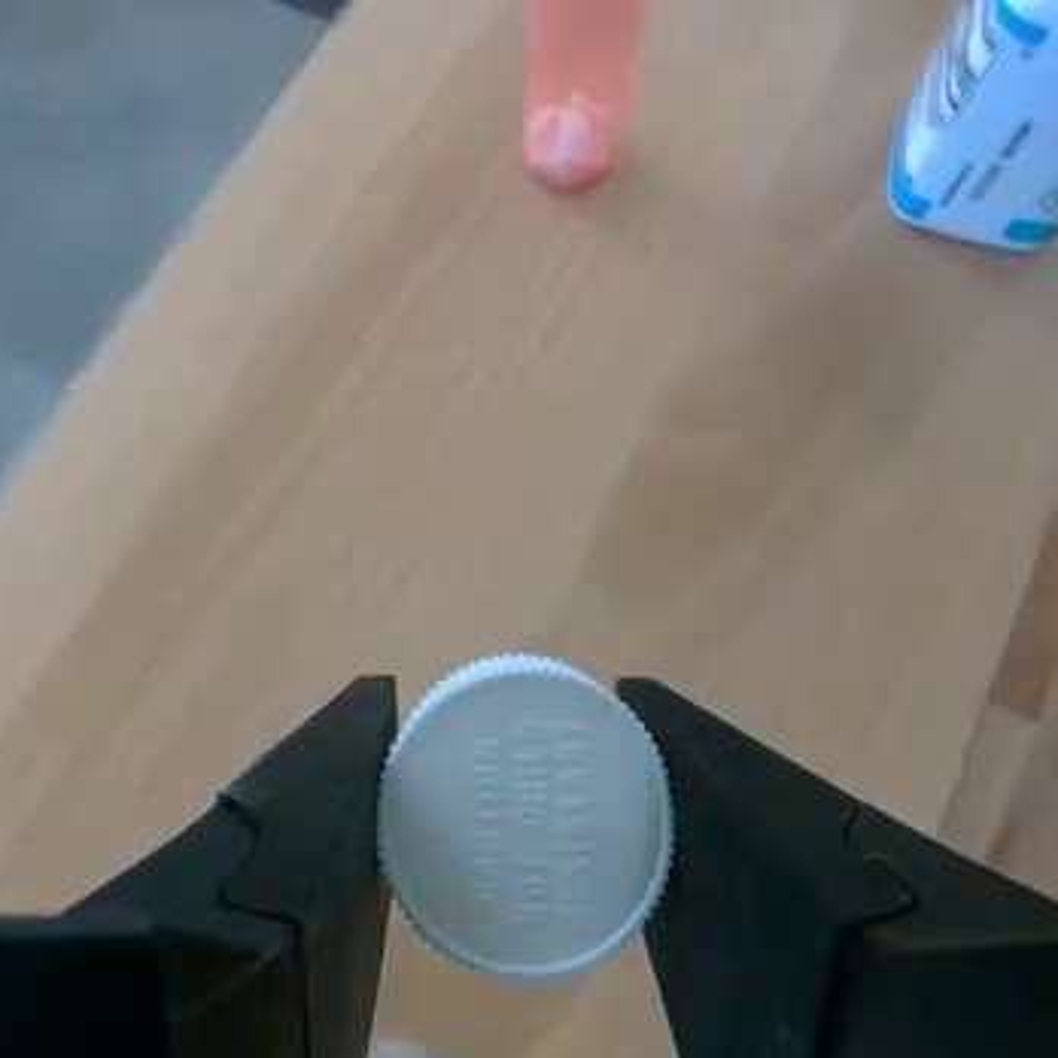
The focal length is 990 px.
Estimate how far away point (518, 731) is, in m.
0.09
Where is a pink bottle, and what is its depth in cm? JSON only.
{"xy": [576, 86], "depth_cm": 20.4}
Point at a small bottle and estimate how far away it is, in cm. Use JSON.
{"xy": [521, 813], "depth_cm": 8.4}
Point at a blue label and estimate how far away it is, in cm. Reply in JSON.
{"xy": [1029, 114], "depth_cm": 18.1}
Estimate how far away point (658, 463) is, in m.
0.20
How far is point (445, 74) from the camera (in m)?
0.24
